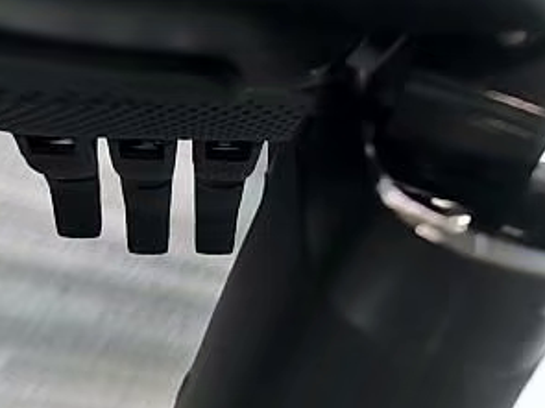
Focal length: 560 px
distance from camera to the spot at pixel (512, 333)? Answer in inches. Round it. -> 2 inches
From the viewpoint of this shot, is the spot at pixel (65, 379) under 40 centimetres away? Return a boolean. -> false
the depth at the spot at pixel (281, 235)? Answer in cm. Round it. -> 7 centimetres
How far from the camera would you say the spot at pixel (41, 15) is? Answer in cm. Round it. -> 5 centimetres
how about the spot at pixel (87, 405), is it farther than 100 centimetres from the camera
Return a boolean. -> false
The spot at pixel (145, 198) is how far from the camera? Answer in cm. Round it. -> 17 centimetres
